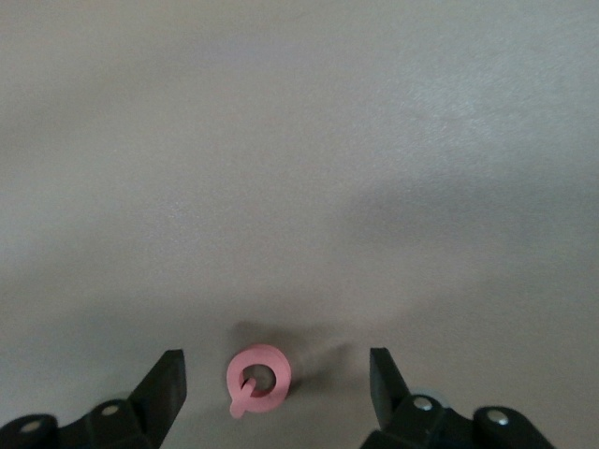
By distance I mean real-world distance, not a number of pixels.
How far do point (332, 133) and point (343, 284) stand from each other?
3.06 inches

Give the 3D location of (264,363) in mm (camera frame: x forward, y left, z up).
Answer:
(180, 19, -68)

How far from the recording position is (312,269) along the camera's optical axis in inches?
7.33

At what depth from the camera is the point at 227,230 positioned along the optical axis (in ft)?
0.619

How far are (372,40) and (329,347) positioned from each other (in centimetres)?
15.9

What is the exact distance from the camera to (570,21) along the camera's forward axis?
177mm

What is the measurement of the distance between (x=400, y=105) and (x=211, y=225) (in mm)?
115

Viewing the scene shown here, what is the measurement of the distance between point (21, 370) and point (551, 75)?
1.048 feet

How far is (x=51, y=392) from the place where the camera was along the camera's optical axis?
197 millimetres

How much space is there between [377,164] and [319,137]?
0.032 meters

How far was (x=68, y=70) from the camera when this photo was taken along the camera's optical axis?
0.632 feet

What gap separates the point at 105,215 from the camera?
193 millimetres

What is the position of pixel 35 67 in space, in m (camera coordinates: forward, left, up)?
(0.194, 0.144, 0.086)

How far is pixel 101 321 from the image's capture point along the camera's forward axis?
0.194m

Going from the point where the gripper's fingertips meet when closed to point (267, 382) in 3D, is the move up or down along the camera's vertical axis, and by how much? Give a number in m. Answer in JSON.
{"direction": "down", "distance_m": 0.021}

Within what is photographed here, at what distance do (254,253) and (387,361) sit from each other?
0.085m

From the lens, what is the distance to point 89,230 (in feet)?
0.635

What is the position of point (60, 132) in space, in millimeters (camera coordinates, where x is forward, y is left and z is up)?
(193, 130, 51)

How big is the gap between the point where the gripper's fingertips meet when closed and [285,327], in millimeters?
25

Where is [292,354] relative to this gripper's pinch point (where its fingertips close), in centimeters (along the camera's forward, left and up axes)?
(2.4, -0.6, -0.7)

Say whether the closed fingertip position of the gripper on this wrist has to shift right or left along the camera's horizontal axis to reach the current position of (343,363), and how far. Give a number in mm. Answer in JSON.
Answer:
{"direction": "right", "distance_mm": 33}

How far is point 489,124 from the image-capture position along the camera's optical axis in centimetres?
18.1
